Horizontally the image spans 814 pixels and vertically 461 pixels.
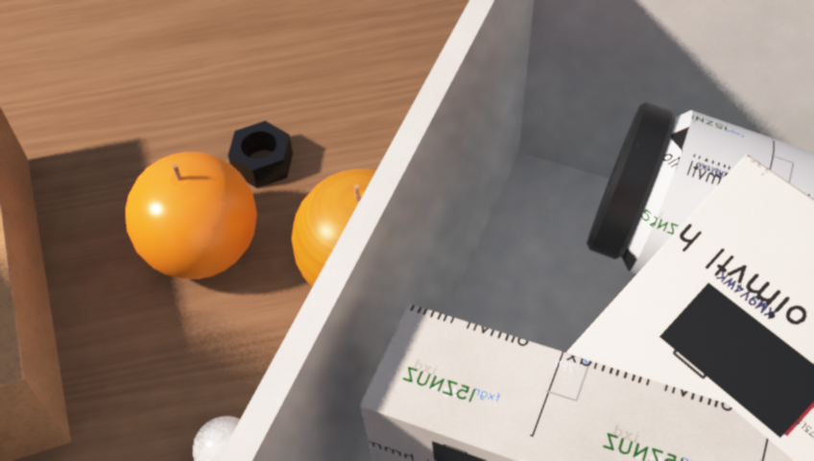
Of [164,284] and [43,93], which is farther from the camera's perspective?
[43,93]

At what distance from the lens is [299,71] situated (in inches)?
24.38

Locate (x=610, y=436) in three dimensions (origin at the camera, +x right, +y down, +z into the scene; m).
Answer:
(0.063, 0.064, 0.309)

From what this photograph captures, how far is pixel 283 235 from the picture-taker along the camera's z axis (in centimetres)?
54.6

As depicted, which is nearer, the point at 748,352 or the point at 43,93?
the point at 748,352

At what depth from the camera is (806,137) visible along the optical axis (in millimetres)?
480

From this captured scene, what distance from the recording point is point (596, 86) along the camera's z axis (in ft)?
1.668

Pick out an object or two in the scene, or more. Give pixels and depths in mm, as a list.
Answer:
- nut (257, 142): 576 mm

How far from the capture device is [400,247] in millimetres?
380

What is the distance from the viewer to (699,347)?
0.322 m

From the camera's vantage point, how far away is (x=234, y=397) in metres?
0.490

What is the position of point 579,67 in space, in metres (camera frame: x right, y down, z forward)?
(0.087, -0.082, 0.503)

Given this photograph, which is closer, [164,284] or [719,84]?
[719,84]

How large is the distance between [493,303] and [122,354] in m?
0.192

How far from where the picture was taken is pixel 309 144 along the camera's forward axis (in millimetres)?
584

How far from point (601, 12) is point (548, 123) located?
0.288ft

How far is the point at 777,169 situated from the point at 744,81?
0.354 ft

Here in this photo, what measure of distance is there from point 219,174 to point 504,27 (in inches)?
6.43
